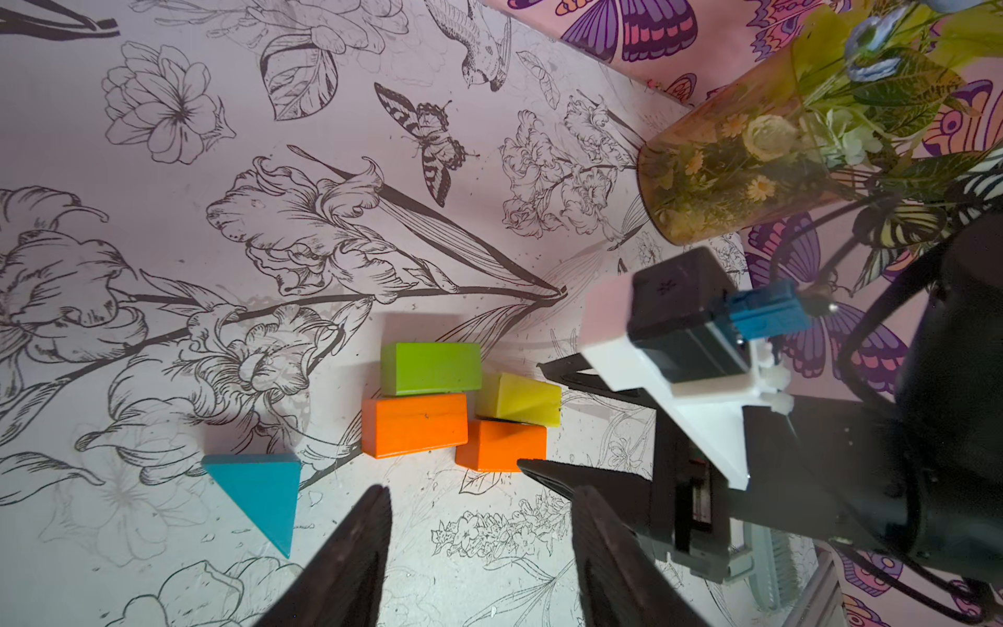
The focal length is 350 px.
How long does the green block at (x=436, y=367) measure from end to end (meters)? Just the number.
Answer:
0.065
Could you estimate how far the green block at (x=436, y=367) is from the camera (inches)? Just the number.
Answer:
8.8
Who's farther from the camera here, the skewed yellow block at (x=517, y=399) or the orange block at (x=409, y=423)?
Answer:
skewed yellow block
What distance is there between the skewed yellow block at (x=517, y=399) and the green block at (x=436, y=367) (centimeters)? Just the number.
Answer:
6.6
